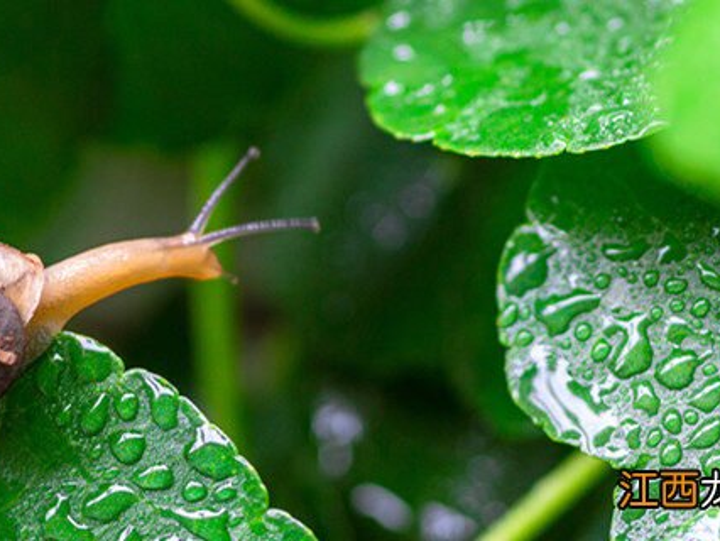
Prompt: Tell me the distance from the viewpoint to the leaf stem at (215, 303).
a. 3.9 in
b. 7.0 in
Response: b

